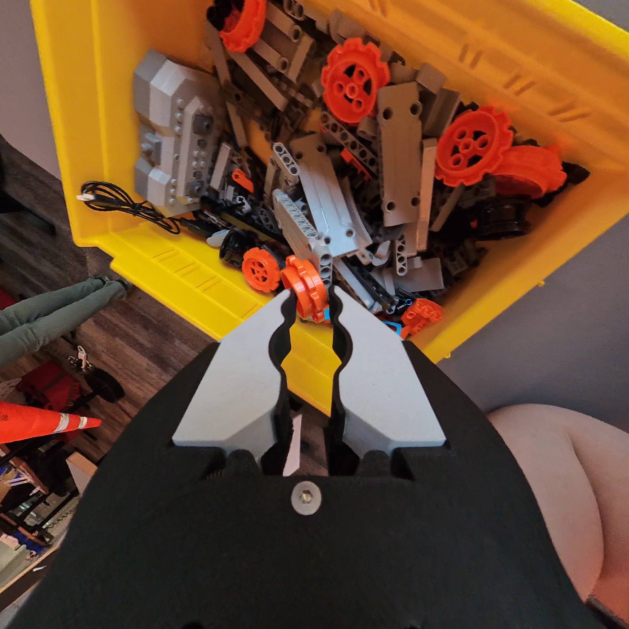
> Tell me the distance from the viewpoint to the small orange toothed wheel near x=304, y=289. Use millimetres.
The depth is 134 mm.
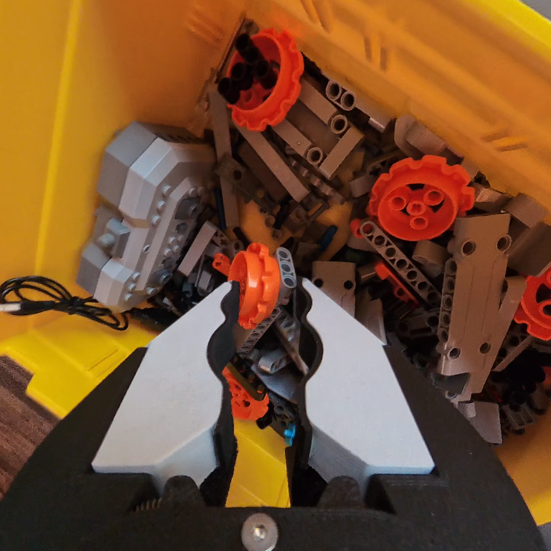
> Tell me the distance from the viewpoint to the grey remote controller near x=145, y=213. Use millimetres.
The depth is 149 mm.
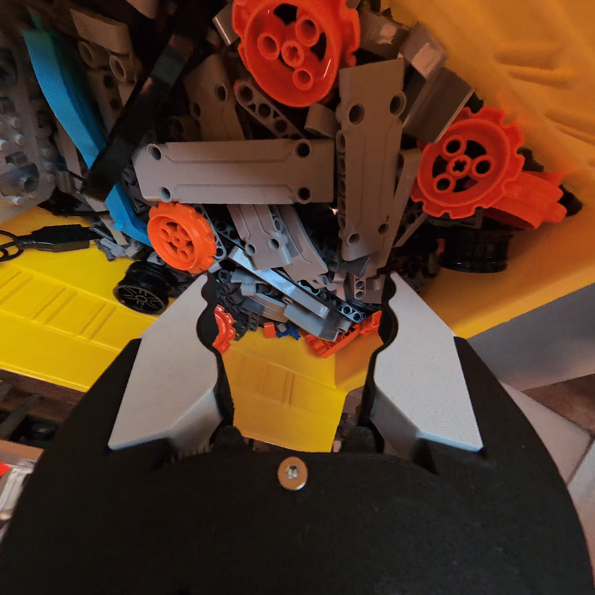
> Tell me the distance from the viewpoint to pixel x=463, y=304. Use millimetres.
The depth is 146 mm.
